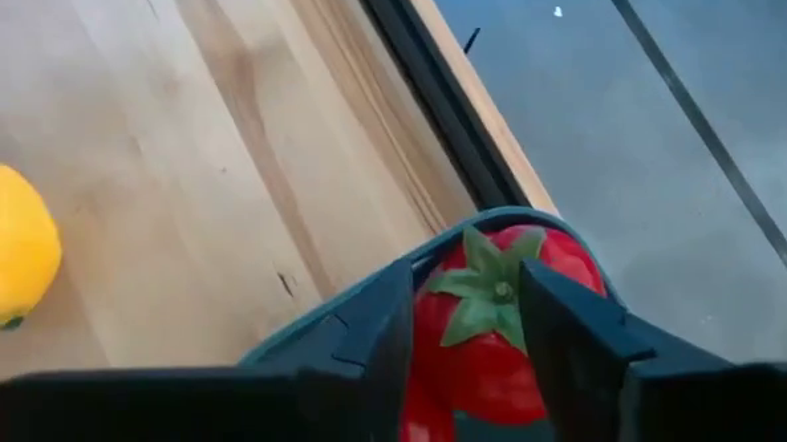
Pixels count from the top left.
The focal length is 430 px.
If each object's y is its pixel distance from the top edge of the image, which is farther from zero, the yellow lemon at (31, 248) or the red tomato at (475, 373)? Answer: the red tomato
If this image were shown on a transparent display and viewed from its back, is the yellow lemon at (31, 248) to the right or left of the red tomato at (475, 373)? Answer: right
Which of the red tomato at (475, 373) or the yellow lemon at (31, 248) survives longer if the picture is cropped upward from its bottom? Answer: the yellow lemon
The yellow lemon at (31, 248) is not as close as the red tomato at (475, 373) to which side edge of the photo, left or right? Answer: right
